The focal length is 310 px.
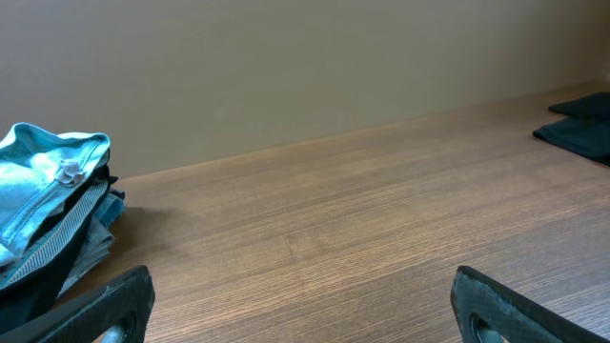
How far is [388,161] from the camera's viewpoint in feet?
1.74

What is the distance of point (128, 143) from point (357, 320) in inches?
19.33

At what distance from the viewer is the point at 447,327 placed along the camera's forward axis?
26.2 cm

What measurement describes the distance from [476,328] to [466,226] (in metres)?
0.32

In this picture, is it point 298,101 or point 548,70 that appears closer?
point 298,101

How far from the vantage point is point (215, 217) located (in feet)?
1.44

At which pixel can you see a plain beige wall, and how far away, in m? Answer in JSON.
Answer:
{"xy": [305, 67], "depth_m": 0.577}

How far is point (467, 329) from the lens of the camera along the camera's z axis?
0.09m

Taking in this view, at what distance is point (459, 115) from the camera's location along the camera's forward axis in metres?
0.69

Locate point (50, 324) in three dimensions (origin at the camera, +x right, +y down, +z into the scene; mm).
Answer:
(-50, 30, 60)

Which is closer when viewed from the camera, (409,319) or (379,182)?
(409,319)

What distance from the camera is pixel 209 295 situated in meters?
0.32

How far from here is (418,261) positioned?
330mm

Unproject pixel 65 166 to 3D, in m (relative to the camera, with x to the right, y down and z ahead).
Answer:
(-0.246, -0.006, 0.313)

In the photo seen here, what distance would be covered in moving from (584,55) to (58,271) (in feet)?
3.66

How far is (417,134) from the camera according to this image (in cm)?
62.0

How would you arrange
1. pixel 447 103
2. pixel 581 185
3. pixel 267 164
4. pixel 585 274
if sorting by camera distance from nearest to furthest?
pixel 585 274
pixel 581 185
pixel 267 164
pixel 447 103

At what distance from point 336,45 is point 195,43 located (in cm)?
25.0
